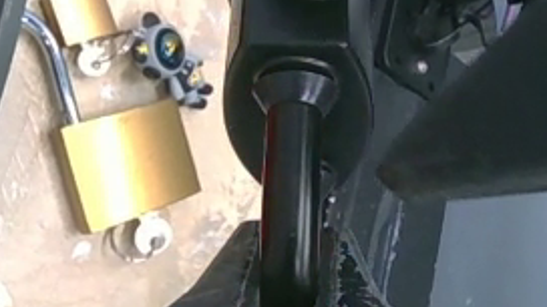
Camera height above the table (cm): 33.6
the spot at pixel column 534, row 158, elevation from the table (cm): 25.3
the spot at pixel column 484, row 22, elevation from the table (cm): 2.1
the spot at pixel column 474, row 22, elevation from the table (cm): 1.6
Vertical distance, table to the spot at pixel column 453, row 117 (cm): 23.4
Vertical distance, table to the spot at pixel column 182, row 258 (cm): 0.0
